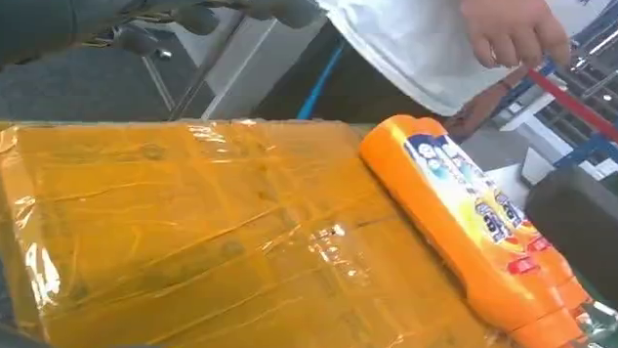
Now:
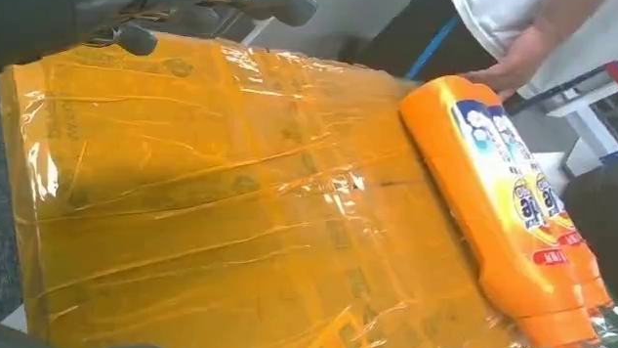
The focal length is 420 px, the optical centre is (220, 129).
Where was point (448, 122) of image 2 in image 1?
[404, 158]
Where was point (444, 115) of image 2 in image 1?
[400, 152]
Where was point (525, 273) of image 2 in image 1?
[505, 285]
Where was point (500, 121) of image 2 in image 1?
[449, 148]
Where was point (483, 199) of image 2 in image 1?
[451, 223]
